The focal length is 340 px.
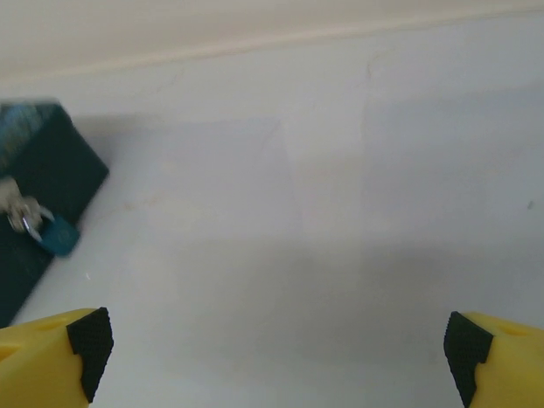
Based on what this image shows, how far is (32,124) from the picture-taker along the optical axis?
252 millimetres

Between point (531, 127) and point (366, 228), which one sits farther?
point (531, 127)

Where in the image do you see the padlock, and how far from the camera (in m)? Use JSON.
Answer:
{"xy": [56, 236], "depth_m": 0.254}

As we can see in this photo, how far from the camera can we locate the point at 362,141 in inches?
10.98

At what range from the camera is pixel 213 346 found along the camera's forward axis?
19.9 centimetres

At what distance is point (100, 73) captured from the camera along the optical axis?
1.479 feet

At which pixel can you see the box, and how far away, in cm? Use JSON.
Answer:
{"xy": [38, 196], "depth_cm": 24.6}

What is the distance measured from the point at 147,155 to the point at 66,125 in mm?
70

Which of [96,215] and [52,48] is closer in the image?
[96,215]

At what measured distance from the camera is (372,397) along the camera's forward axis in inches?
6.61

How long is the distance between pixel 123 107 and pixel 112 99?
3.0cm

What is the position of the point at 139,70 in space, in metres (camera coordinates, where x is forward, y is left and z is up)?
(0.433, 0.168, 0.170)

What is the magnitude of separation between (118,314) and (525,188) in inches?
10.98

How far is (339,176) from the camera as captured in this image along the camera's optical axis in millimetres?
260

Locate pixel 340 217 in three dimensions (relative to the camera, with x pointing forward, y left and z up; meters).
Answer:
(0.237, -0.047, -0.009)

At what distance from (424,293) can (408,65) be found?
23.4cm

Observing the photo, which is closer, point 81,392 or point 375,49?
point 81,392

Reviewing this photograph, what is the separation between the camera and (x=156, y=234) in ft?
0.850

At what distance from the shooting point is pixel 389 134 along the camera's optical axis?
0.277 meters
